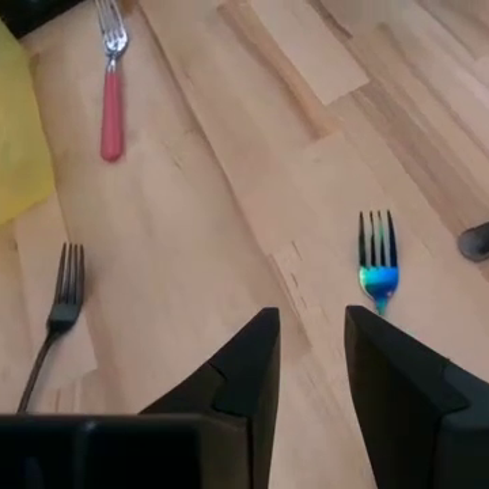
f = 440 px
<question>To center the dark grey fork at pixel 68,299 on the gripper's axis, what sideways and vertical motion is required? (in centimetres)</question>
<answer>Left 16.5 centimetres; down 9.6 centimetres.</answer>
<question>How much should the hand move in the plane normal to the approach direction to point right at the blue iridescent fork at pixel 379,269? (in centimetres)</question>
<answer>Right 5.4 centimetres; down 5.4 centimetres.</answer>
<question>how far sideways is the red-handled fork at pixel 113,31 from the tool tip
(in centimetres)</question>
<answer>Left 17.7 centimetres.</answer>
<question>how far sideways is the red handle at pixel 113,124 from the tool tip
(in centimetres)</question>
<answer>Left 15.5 centimetres.</answer>
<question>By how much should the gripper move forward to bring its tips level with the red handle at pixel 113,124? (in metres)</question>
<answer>Around 0.308 metres.</answer>
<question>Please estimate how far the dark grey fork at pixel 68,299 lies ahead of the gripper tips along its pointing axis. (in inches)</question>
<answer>Around 7.7 inches.</answer>
